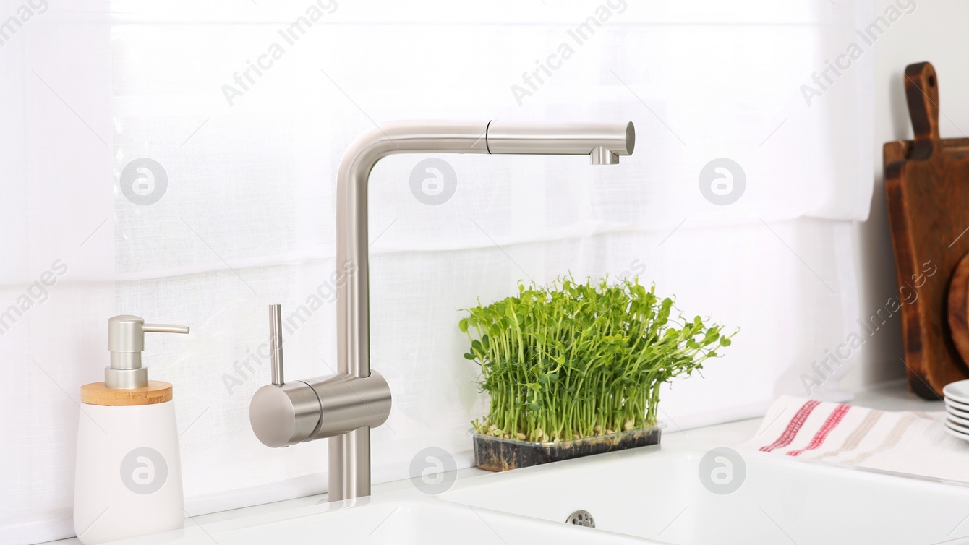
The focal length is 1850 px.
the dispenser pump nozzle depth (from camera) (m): 1.37
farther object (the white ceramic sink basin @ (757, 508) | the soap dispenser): white ceramic sink basin
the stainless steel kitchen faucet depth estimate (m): 1.46
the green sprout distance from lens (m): 1.59
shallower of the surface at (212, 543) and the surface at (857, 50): surface at (212, 543)
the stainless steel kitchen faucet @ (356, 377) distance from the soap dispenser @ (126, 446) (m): 0.19
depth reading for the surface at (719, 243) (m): 1.87
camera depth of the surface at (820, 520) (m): 1.60
